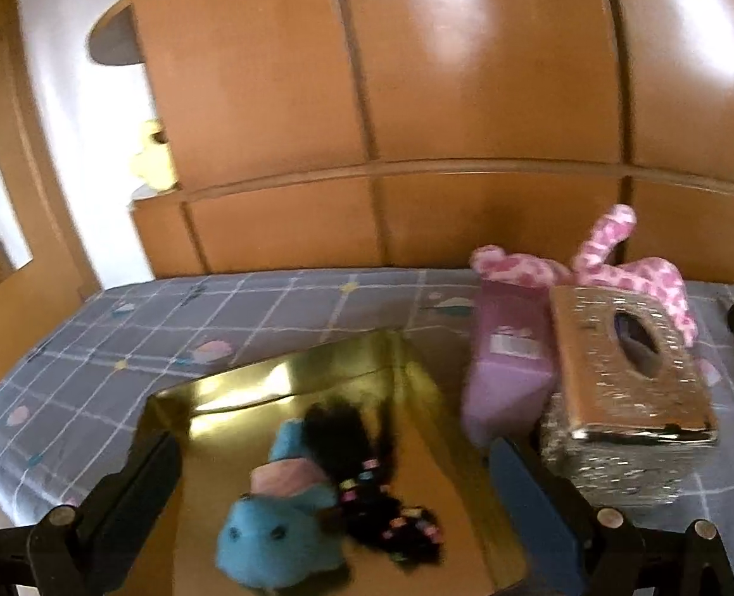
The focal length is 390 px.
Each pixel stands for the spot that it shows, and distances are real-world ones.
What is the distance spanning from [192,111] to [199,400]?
1.703ft

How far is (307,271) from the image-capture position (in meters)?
0.672

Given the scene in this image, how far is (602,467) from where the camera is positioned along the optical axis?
0.200m

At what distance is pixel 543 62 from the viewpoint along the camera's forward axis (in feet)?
1.406

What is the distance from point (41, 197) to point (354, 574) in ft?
6.742

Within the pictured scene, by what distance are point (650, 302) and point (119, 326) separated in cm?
80.8

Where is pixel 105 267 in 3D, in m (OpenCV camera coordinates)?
(-1.339, -0.179, 1.683)

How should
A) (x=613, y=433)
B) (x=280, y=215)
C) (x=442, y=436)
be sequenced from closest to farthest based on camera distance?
(x=613, y=433) → (x=442, y=436) → (x=280, y=215)

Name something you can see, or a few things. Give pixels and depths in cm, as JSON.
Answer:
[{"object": "gold tray", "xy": [418, 407], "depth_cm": 36.2}, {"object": "blue plush", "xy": [269, 545], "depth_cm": 20.9}]

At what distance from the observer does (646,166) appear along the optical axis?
454 millimetres

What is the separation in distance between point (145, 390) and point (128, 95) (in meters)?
1.287

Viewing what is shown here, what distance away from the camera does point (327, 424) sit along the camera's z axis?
0.317m

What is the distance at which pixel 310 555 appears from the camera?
21.3 cm

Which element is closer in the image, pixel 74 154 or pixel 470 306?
pixel 470 306

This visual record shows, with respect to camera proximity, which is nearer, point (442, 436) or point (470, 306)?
point (442, 436)

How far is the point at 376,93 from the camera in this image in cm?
52.0

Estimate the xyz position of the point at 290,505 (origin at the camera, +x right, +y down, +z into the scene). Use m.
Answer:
(-0.051, 0.142, 0.236)

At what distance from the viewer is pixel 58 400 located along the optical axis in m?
0.454
